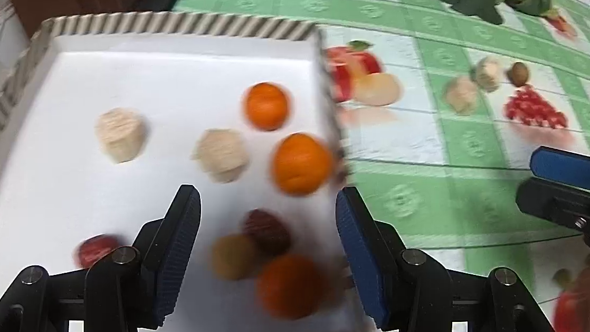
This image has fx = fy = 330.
If a loop walks image rows from top to bottom, which of the pale block at pixel (220, 155) or the tan fruit at pixel (235, 254) does it hit last?
the tan fruit
For someone facing the lens head-on, which arm, left or right, would have to reach across their body to touch the tray at pixel (177, 23)?
left
